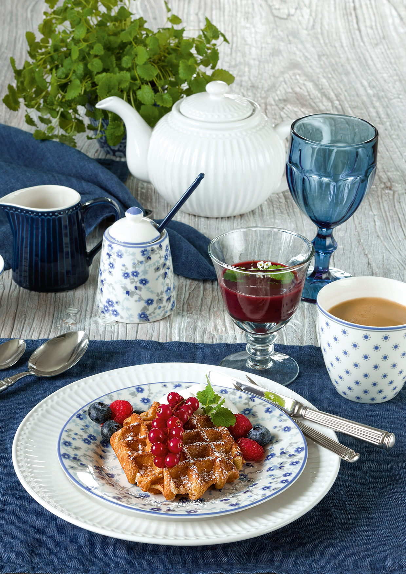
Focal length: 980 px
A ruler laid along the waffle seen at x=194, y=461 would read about 10 centimeters.
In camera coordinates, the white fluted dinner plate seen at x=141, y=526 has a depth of 70 centimeters.
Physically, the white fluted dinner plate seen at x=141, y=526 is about 24 centimeters in length.
